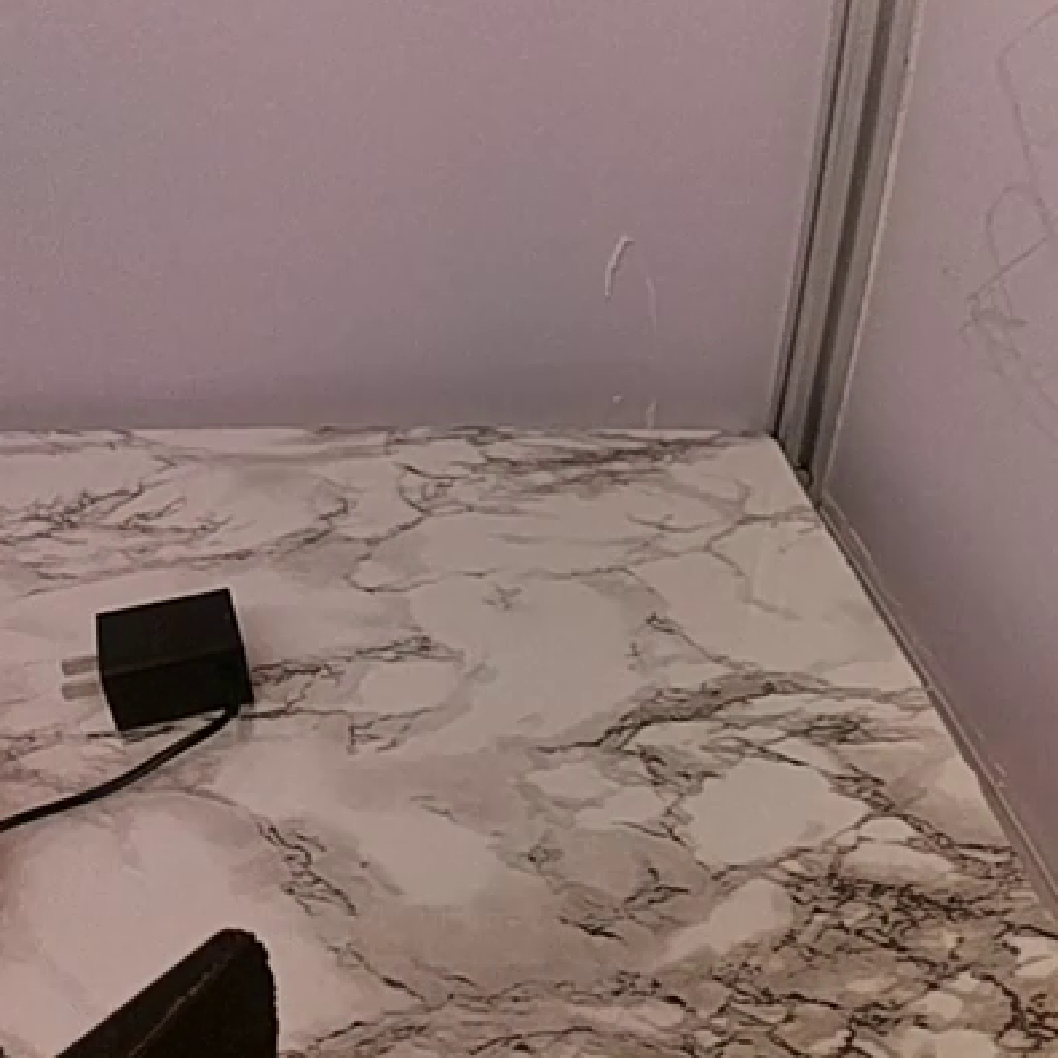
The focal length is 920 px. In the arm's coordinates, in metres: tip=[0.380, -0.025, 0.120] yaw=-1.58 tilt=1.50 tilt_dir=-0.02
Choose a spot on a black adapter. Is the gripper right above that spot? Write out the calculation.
Black adapter: at (175, 662)
Going straight down, the gripper lands: below the picture
Gap right in the picture ~ -0.140 m
Gap up in the picture ~ 0.149 m
Picture right, in the arm's axes = (cos(yaw), sin(yaw)) = (cos(-1.58), sin(-1.58)) = (-0.009, -1.000)
Picture up, in the arm's axes = (-sin(yaw), cos(yaw)) = (1.000, -0.009)
Move = gap right * picture right + gap up * picture up = -0.140 * (-0.009, -1.000) + 0.149 * (1.000, -0.009) = (0.150, 0.139) m
Goal = tip + move = (0.380, -0.025) + (0.150, 0.139) = (0.530, 0.114) m
Distance to move = sqrt(0.150**2 + 0.139**2) = 0.205 m
Lined up (within 0.02 m)? 0.205 >= 0.02, so no
